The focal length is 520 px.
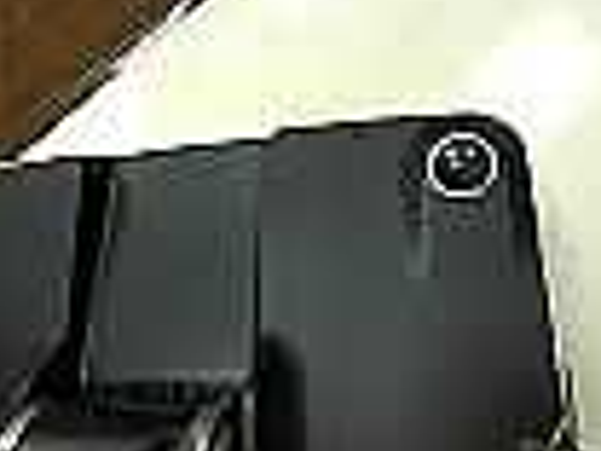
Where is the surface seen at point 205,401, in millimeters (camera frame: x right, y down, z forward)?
(-75, 140, 411)

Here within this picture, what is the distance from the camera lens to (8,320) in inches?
19.53

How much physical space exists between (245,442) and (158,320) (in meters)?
0.166

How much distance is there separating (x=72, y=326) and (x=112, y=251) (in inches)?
3.23

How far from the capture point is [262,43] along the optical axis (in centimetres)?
77.6

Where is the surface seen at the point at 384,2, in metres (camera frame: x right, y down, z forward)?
(0.119, -0.317, 0.747)

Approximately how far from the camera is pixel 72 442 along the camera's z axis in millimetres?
367

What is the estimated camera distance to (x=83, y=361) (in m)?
0.495

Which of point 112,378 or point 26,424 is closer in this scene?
point 26,424

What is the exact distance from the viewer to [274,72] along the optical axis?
76.7 centimetres

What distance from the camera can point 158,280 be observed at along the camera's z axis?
50.3 centimetres

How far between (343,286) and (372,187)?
0.283 ft

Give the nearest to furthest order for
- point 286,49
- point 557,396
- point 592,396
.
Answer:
point 557,396 → point 592,396 → point 286,49

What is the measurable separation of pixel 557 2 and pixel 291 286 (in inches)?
21.81

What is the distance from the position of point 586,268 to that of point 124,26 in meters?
0.756

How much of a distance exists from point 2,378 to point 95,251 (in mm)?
144

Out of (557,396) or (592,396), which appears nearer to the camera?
(557,396)

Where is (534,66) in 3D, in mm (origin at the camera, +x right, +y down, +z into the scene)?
(305, -208, 693)

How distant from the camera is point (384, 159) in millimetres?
443

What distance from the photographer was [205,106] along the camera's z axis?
78.1 cm

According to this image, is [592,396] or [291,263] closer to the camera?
[291,263]

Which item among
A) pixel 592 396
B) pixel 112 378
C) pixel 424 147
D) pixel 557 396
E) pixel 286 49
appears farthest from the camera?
pixel 286 49

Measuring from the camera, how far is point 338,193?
447 millimetres
